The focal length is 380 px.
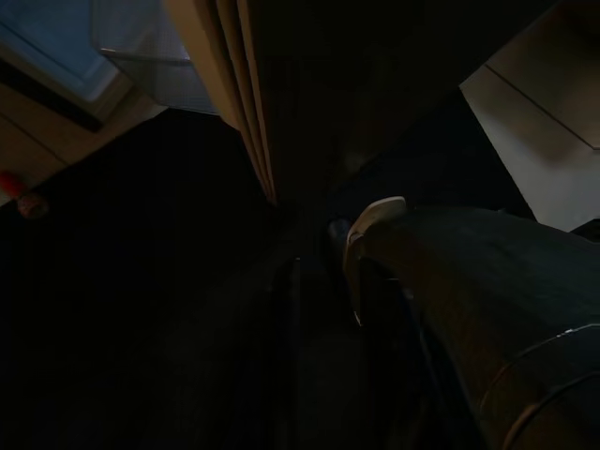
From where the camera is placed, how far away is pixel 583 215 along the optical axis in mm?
652

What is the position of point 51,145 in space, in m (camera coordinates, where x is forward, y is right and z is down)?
(0.606, -0.402, -0.129)

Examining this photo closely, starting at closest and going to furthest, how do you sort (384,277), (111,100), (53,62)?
(384,277) < (53,62) < (111,100)

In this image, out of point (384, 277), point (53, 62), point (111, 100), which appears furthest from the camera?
point (111, 100)

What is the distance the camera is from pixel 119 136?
2.007 feet

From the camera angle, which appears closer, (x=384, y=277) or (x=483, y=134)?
(x=384, y=277)

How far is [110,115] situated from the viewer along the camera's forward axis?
61.1 cm

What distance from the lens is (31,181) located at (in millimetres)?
603

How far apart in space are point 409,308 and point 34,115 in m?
0.72

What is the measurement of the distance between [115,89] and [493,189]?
639 millimetres

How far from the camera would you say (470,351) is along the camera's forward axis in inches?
5.30

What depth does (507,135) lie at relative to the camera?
0.65 m

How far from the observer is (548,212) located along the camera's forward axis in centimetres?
64.9

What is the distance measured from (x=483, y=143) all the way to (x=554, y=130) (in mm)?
136

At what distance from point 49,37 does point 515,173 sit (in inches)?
28.33

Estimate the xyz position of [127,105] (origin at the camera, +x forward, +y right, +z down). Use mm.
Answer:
(613, -280, -197)

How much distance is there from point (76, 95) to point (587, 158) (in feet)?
2.73

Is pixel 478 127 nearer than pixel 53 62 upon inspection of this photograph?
No

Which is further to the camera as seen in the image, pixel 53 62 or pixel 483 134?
pixel 483 134

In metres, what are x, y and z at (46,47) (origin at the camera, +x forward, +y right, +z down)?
(0.446, -0.302, -0.213)

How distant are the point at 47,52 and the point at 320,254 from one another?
0.46 metres

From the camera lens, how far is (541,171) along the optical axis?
0.65 m

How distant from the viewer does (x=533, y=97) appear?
658 millimetres
